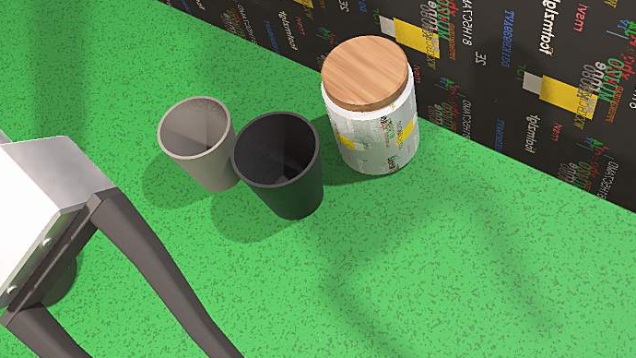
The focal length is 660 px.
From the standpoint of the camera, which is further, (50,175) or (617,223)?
(617,223)

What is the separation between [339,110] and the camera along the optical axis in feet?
1.908

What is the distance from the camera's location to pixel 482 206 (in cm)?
62.2

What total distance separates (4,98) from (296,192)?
1.426 feet

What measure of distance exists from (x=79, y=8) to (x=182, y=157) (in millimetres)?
372

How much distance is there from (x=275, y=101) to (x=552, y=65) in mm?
380

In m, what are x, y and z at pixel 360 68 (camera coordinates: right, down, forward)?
(0.037, -0.096, 0.578)

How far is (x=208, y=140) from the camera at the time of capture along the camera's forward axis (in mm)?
693

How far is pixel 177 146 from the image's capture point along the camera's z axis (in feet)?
2.174

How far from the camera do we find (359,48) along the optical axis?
1.936 feet

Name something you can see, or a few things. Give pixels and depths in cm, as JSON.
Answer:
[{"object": "jar", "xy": [371, 104], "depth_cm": 56.1}, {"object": "cup", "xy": [279, 161], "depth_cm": 66.1}]

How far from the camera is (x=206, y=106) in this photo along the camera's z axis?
65.4 cm

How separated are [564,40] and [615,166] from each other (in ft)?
0.788

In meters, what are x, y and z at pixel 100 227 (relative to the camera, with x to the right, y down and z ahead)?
(-0.100, 0.022, 0.310)

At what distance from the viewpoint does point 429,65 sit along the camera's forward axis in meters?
1.028

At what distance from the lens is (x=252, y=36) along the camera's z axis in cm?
131.5
